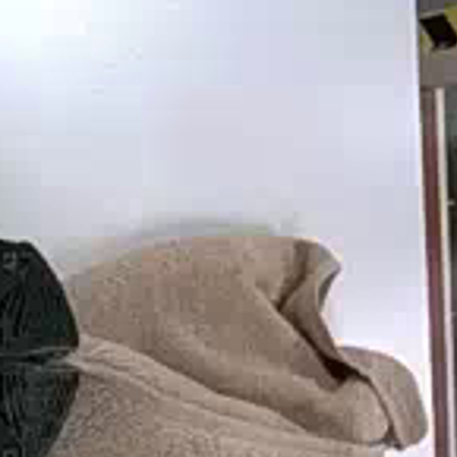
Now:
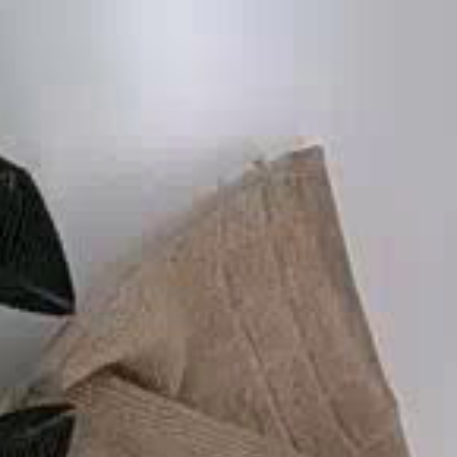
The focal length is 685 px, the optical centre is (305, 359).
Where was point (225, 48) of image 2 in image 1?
out of view
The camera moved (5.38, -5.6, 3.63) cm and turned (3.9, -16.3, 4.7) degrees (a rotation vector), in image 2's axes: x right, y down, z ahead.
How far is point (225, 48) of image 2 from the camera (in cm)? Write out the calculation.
Match in image 1: out of view, so can't triangulate
Depth by eye ≈ 31.4 cm
